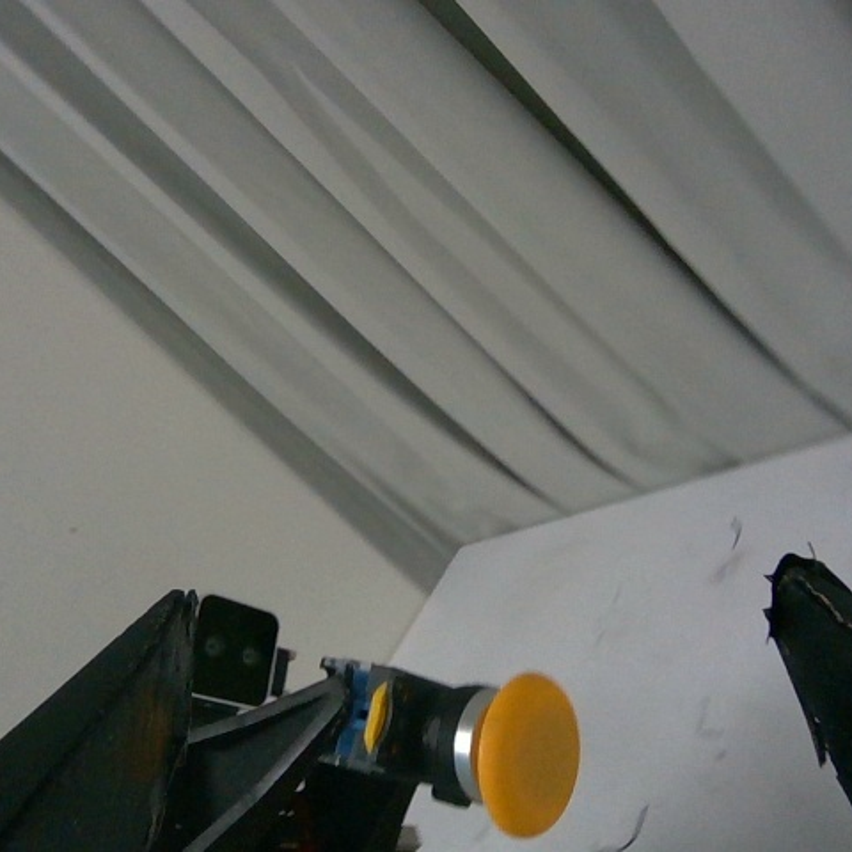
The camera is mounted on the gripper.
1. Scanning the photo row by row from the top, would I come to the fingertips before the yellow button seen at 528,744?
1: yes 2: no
1
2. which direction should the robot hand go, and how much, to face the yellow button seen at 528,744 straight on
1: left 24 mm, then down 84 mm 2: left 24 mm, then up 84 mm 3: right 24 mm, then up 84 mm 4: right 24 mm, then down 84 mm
4
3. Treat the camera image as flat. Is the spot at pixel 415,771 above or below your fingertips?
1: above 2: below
2
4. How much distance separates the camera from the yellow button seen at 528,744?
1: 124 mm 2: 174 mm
2
